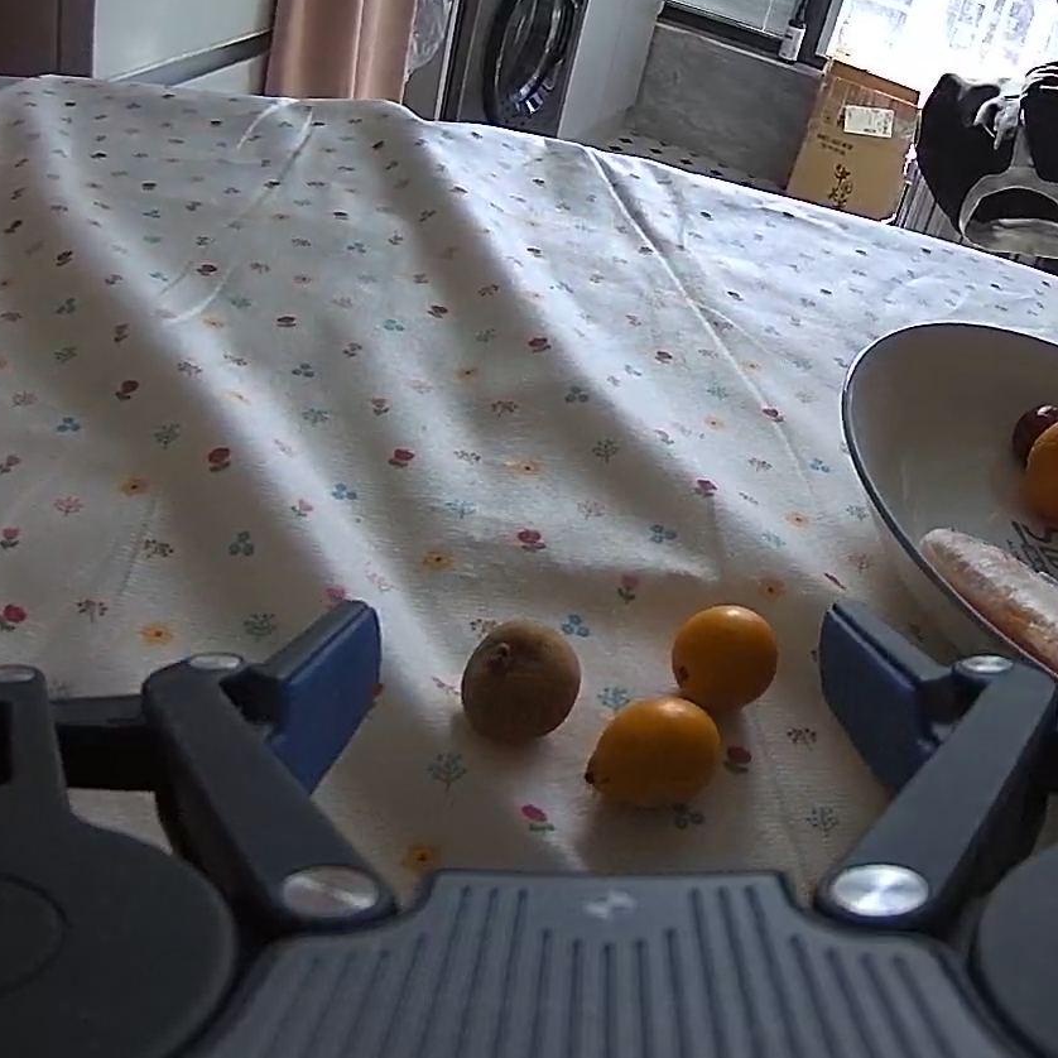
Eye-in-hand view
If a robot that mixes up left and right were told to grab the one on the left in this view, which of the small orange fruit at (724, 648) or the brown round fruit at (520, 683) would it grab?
The small orange fruit

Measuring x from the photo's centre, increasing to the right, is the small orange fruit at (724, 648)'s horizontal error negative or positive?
Positive

